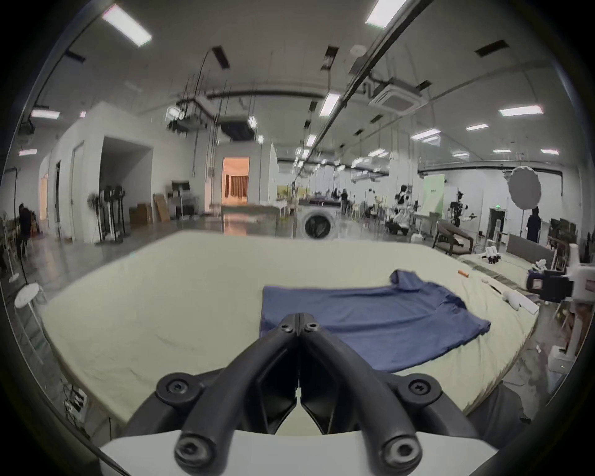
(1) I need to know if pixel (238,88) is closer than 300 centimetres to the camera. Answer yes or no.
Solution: No.
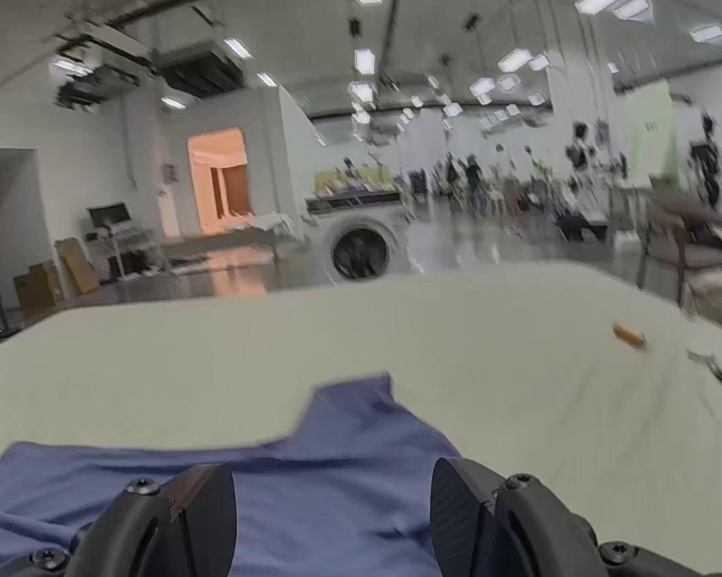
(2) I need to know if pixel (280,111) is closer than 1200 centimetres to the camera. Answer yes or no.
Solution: Yes.
